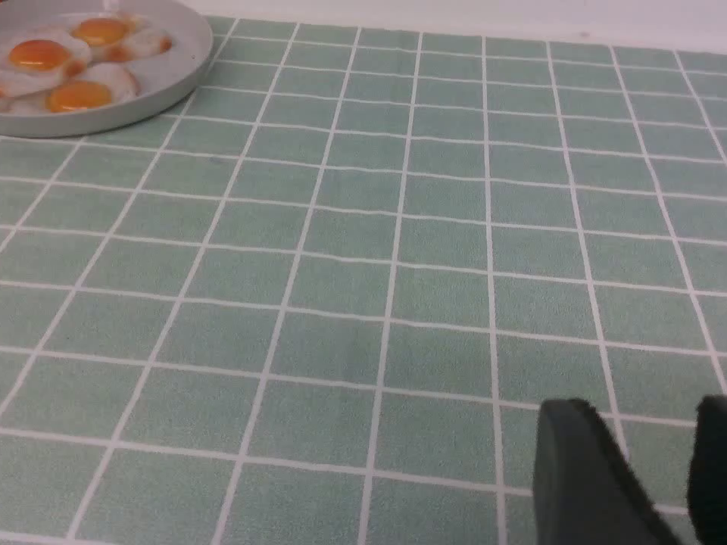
Query: I'd like to know the distance between the surface at (89, 89) and the surface at (632, 83). In cm, please. No need to be exact. Spell it out.
Result: Thirty-seven centimetres.
Query: Camera-to-eggs at pixel (50, 67) range in cm? No need to be exact. Spell it out.
Result: Forty-six centimetres.
Query: Please give distance of the surface at (616, 284) from the surface at (310, 284). In cm, please. No need to be exact. Spell it out.
Result: Fifteen centimetres.
